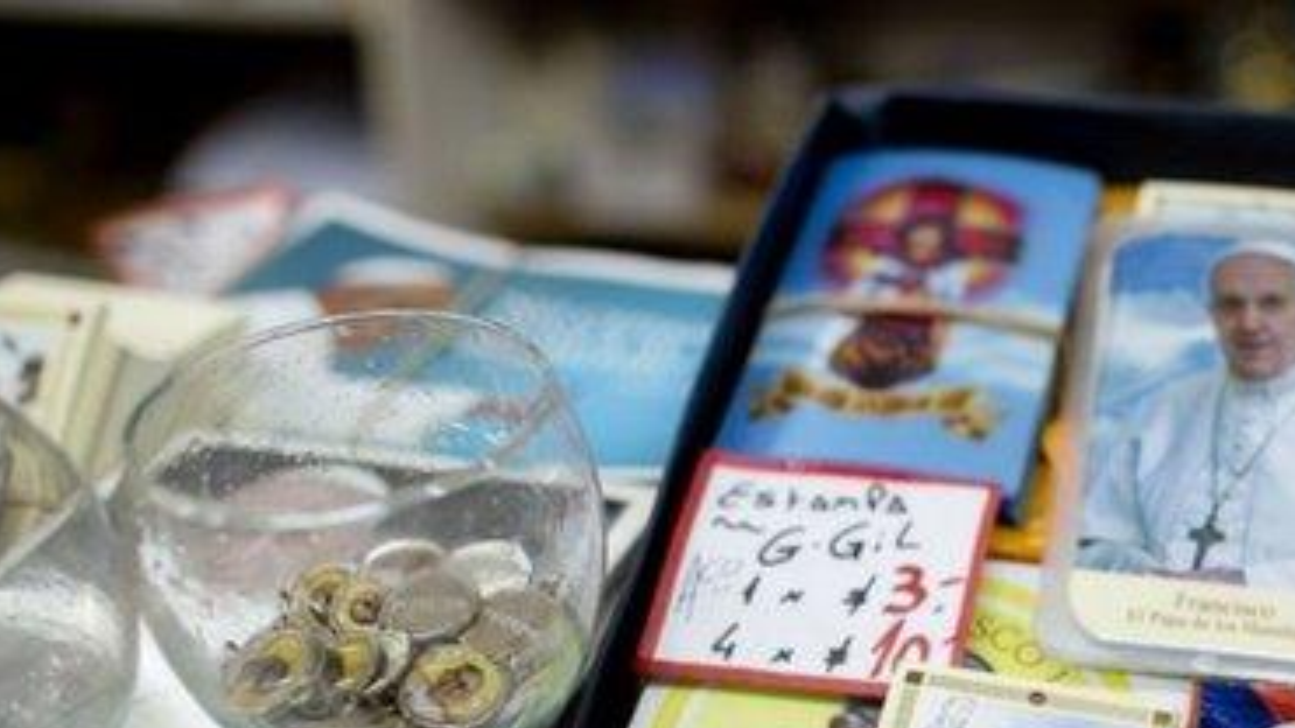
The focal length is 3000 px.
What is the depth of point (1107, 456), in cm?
71.2
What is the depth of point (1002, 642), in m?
0.673
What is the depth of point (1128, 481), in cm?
70.5
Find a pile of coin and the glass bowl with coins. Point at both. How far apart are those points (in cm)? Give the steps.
Pile of coin: pixel (404, 649), depth ≈ 62.6 cm
Glass bowl with coins: pixel (369, 540), depth ≈ 64.1 cm
Difference in the image plane ≈ 2.5 cm
Depth difference = 64.1 − 62.6 = 1.5 cm
Distance = √(difference in the image plane² + depth difference²) = √(2.5² + 1.5²) = 2.9 cm
